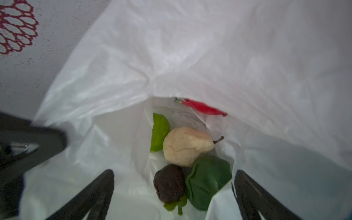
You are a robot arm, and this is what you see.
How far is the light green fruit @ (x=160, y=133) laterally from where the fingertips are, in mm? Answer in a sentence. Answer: To be in line with the light green fruit @ (x=160, y=133), the fingertips should slide 26 mm to the left.
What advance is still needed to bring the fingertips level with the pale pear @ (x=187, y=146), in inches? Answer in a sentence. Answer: The remaining forward travel before the fingers are even with the pale pear @ (x=187, y=146) is 3.6 in.
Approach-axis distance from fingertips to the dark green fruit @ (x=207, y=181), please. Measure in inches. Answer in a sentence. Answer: Ignoring sideways offset, the dark green fruit @ (x=207, y=181) is ahead of the fingertips along the approach axis by 2.0 in.
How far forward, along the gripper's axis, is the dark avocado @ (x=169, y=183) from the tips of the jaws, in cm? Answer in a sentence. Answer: Projected onto the approach axis, the distance from the fingertips to the dark avocado @ (x=169, y=183) comes to 6.4 cm.
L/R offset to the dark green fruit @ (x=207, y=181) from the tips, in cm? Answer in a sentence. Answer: The arm's lateral step to align the jaws with the dark green fruit @ (x=207, y=181) is 4.9 cm to the right.
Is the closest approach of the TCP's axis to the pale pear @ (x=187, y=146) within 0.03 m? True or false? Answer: false
